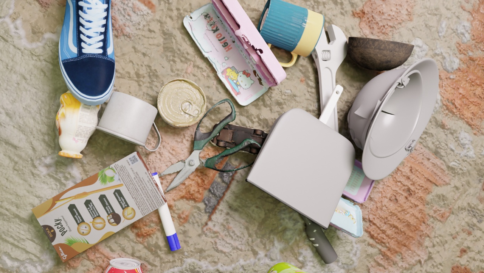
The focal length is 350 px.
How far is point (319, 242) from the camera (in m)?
0.67
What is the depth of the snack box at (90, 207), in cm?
58.3
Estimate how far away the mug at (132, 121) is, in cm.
59.3
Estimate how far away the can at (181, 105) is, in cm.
62.4
